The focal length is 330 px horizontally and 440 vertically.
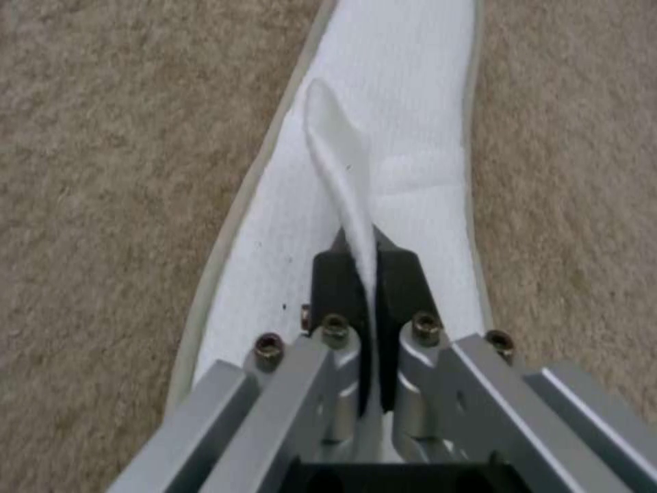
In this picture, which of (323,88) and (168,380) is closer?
(168,380)

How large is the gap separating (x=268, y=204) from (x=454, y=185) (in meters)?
0.092

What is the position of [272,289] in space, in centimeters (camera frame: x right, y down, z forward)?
(-2.3, 1.4, 13.3)

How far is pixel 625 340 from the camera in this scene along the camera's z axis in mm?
152

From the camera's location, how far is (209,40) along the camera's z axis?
165 mm

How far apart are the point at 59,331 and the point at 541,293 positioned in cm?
19.3

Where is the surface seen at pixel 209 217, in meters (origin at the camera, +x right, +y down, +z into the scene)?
(-0.049, -0.008, 0.135)

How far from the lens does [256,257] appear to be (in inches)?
5.34

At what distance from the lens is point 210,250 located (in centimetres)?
13.1

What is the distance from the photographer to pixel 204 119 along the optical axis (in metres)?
0.149

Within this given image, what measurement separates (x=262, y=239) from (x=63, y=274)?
7.0 cm

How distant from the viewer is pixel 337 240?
0.126 meters

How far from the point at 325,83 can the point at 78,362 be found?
131mm

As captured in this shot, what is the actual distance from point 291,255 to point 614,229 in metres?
0.174

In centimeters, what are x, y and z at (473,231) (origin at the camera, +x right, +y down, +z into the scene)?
(7.1, -0.4, 16.3)

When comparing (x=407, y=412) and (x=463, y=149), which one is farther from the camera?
(x=463, y=149)

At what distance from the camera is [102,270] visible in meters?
0.118

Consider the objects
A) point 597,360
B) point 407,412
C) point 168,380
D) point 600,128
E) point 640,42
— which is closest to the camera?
point 407,412

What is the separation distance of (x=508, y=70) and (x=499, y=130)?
0.143 feet

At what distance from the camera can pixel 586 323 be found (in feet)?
0.496

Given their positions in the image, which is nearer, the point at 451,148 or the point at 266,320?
the point at 266,320

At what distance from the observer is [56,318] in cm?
10.9

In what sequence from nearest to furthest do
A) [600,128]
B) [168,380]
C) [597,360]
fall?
[168,380] → [597,360] → [600,128]
